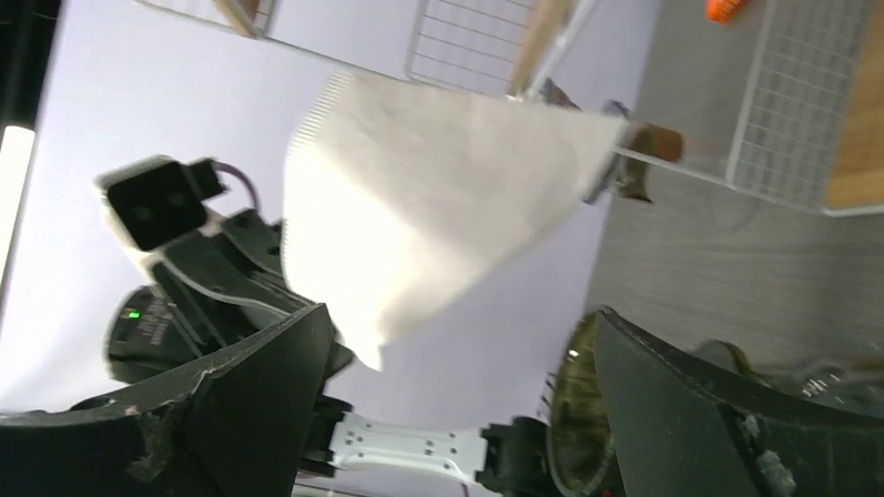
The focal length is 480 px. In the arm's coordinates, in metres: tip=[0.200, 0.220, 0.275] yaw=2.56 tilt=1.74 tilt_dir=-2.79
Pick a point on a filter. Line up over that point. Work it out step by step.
Filter: pixel (439, 222)
Going straight down, the gripper lands: right of the image
Gap right in the image: about 0.028 m (measured parallel to the ground, though from here the point appears left of the landing spot)
Gap up in the image: about 0.009 m
Image right, in the arm's axes = (cos(yaw), sin(yaw)) = (cos(2.56), sin(2.56)) = (-0.836, 0.549)
Image up, in the arm's axes = (-sin(yaw), cos(yaw)) = (-0.549, -0.836)
Move = gap right * image right + gap up * image up = 0.028 * (-0.836, 0.549) + 0.009 * (-0.549, -0.836) = (-0.028, 0.008) m
Target = tip + move = (0.200, 0.220) + (-0.028, 0.008) = (0.172, 0.228) m
Length of the move = sqrt((-0.028)^2 + 0.008^2) = 0.029 m
Lined up before moving (within 0.02 m)? 0.029 >= 0.02, so no
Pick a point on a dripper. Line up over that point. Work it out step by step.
Dripper: pixel (573, 413)
Going straight down, the gripper lands: right of the image
Gap right in the image: about -0.083 m
Gap up in the image: about 0.134 m
Image right, in the arm's axes = (cos(yaw), sin(yaw)) = (cos(2.56), sin(2.56)) = (-0.836, 0.549)
Image up, in the arm's axes = (-sin(yaw), cos(yaw)) = (-0.549, -0.836)
Move = gap right * image right + gap up * image up = -0.083 * (-0.836, 0.549) + 0.134 * (-0.549, -0.836) = (-0.004, -0.158) m
Target = tip + move = (0.200, 0.220) + (-0.004, -0.158) = (0.196, 0.062) m
Length of the move = sqrt((-0.004)^2 + (-0.158)^2) = 0.158 m
Lined up before moving (within 0.02 m)? 0.158 >= 0.02, so no
